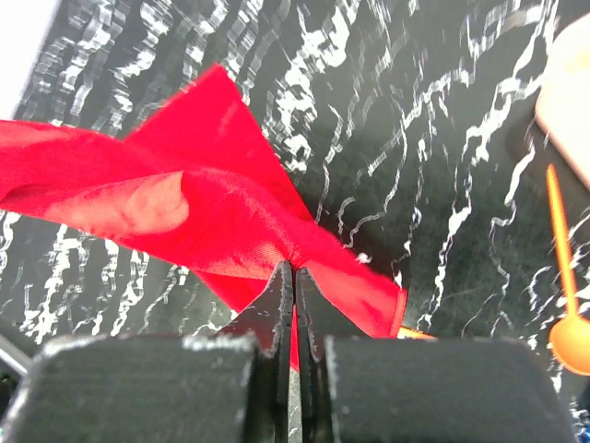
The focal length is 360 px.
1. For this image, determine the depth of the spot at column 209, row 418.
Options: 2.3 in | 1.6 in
1.6 in
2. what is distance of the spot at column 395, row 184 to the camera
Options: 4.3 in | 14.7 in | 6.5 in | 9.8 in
14.7 in
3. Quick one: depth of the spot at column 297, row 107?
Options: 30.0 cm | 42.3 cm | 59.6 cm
42.3 cm
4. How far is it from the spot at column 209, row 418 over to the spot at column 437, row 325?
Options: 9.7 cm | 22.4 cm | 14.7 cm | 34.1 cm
34.1 cm
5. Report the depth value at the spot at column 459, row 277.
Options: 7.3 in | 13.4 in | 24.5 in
13.4 in
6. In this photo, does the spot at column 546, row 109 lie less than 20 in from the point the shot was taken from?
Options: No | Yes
Yes
